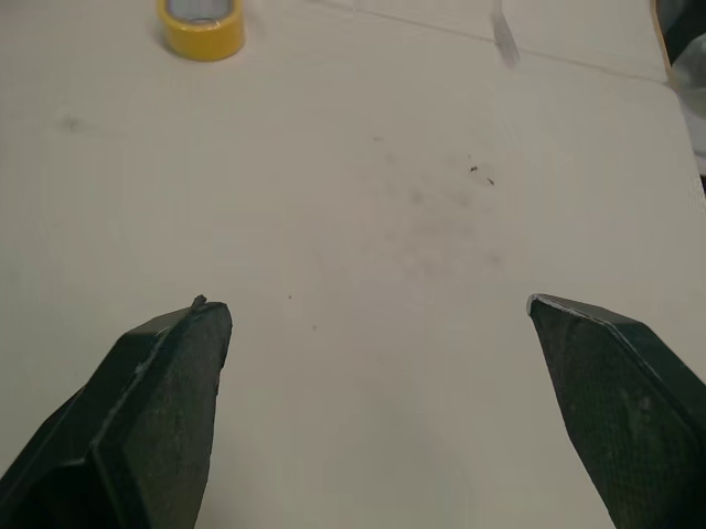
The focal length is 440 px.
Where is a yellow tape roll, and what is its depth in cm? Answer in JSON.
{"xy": [201, 24], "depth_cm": 23.6}
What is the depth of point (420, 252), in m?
0.208
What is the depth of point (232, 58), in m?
0.248
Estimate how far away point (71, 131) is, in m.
0.211
